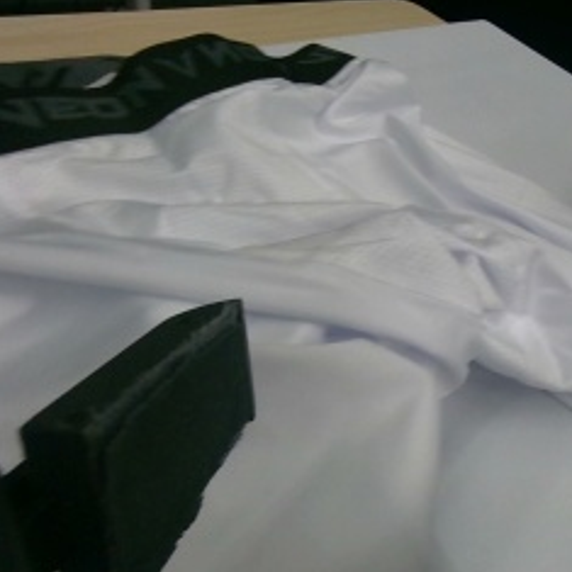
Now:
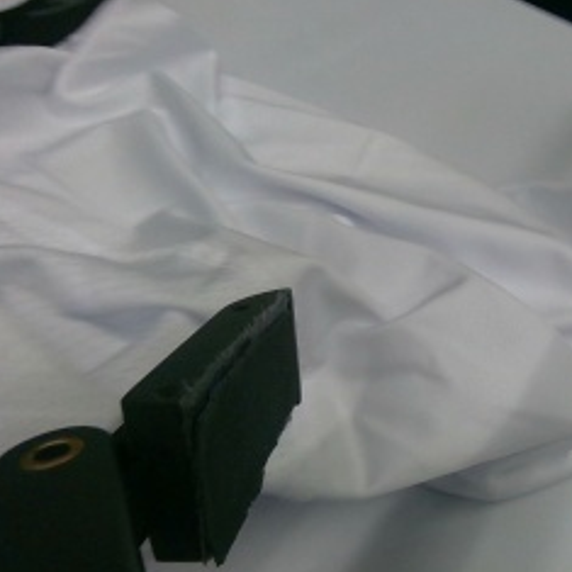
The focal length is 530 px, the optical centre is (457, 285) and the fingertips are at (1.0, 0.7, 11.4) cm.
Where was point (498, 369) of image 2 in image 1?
out of view
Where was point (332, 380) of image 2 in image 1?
[534, 323]
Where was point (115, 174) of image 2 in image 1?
[372, 177]
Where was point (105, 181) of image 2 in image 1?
[367, 181]
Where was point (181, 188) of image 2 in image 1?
[423, 192]
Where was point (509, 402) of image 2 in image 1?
out of view
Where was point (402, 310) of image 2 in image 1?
out of view
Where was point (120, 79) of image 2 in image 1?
[365, 114]
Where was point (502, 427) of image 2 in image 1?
out of view
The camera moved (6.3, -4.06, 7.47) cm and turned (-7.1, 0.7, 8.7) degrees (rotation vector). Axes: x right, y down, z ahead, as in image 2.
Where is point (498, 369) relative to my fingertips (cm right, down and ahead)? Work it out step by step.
Same point in image 1: out of view, so can't triangulate
Depth: about 11.8 cm
Right of the camera = (x - centre x) * depth / focal length = (498 - 457) * 11.8 / 530 = 0.9 cm
Down from the camera = (y - centre y) * depth / focal length = (369 - 285) * 11.8 / 530 = 1.9 cm
Offset = (right, down, depth) - fingertips = (0.9, 1.9, 11.8) - (1.0, 0.7, 11.4) = (-0.1, 1.2, 0.4) cm
Would closing now pinch that exact spot? maybe
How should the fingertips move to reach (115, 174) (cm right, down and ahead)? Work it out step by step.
Same point in image 1: (372, 177)
Lens distortion: small
Corrected for the turn = (372, 177) rotated by (7.1, -0.7, -8.7) degrees = (342, 122)
Parallax in x = 342 - 115 = 227 px
Pixels from centre = 342 - 457 = -115 px
Depth = (focal length * move right - pixels from centre * move ahead) / parallax = (530 * 6.3 - (-115) * 7.47) / 227 = (3339 - (-859.05)) / 227 = 4198.05 / 227 = 18.5 cm
Right of the camera: about -12.1 cm
Down from the camera: about -3.9 cm
Offset = (right, down, depth) - fingertips = (-12.1, -3.9, 18.5) - (1.0, 0.7, 11.4) = (-13.1, -4.6, 7.1) cm
Would closing now pinch that exact spot? no
